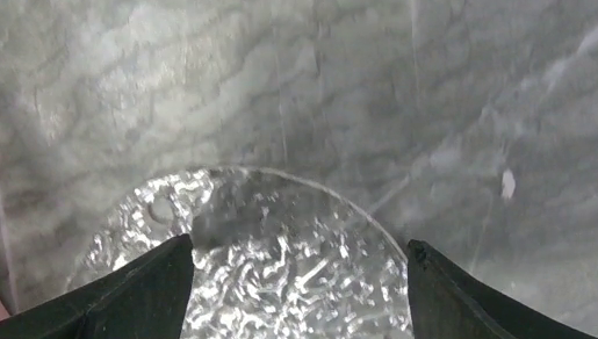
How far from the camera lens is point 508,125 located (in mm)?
135

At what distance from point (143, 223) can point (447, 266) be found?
9.3cm

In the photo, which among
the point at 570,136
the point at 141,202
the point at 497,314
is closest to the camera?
the point at 497,314

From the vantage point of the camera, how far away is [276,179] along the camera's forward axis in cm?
14.8

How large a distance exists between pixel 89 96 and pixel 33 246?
0.187 ft

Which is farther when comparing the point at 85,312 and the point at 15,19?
the point at 15,19

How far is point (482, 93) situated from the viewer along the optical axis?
13.3 cm

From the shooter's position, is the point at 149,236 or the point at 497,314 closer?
the point at 497,314

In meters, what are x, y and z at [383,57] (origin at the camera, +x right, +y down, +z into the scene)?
(0.022, -0.029, 0.133)

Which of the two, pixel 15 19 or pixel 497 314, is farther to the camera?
pixel 15 19

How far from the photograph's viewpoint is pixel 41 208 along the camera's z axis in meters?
0.161

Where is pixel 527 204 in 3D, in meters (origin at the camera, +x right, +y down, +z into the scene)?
(0.066, 0.010, 0.142)

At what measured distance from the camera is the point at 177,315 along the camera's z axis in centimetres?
13.5

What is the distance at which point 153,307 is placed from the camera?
116 millimetres

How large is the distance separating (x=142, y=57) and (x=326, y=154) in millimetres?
58

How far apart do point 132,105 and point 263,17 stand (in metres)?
0.045

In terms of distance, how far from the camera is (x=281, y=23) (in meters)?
0.133

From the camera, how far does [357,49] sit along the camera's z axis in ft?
0.437

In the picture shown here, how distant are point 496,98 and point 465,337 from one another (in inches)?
2.78

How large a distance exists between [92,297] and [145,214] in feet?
0.203

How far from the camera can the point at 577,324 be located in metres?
0.153

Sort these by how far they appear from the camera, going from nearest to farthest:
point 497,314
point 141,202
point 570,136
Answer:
1. point 497,314
2. point 570,136
3. point 141,202

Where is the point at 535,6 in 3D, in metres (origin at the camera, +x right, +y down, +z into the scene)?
(0.059, -0.041, 0.125)
